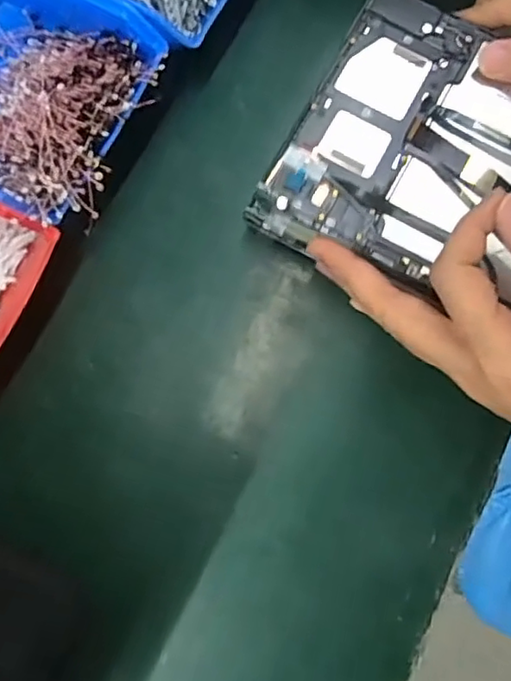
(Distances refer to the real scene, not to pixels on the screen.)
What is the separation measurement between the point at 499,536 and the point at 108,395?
325 millimetres

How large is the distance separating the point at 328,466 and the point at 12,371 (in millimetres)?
178

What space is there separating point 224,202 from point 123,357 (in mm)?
105

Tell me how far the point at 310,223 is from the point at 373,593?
198 mm

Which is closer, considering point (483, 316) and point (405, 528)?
point (483, 316)

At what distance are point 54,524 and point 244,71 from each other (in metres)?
0.28

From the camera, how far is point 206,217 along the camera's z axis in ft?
1.18

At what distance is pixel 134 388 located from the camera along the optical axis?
36.2 cm

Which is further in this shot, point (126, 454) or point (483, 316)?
point (126, 454)

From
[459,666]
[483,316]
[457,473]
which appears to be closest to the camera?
[483,316]

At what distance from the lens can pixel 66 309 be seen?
0.35 meters

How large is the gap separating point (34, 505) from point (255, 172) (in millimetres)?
214

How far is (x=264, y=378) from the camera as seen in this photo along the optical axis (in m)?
0.36

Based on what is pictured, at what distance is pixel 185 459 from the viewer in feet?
1.19

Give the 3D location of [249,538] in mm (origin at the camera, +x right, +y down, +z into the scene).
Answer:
(0, 102, 361)

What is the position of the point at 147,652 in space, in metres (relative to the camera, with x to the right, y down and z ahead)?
(-0.051, 0.152, 0.356)

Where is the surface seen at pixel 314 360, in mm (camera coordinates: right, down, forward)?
(35, 8, 348)

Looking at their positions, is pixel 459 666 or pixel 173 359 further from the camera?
pixel 459 666

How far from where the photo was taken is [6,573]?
34.9 cm

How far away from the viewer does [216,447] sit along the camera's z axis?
0.36 meters

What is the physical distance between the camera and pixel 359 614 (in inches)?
13.65

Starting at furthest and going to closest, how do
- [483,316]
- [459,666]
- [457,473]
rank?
[459,666] > [457,473] > [483,316]

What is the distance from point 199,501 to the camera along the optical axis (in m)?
0.36
